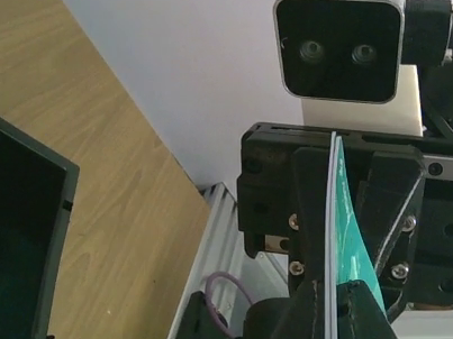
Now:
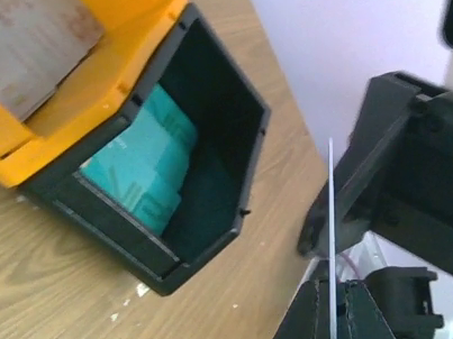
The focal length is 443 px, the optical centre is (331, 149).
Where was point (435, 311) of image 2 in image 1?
out of view
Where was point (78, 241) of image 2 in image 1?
out of view
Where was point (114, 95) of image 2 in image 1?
out of view
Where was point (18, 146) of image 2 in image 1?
out of view
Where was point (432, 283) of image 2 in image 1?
hidden
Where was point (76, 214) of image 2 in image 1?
out of view
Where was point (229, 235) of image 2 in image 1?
out of view
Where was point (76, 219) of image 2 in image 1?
out of view
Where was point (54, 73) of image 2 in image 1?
out of view
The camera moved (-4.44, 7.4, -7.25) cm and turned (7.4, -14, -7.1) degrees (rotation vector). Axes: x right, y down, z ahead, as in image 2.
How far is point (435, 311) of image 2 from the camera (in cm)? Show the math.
Same point in image 1: out of view, so can't triangulate
Depth: about 42.7 cm
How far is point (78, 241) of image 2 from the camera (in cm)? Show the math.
Same point in image 1: out of view, so can't triangulate
Depth: about 28.4 cm
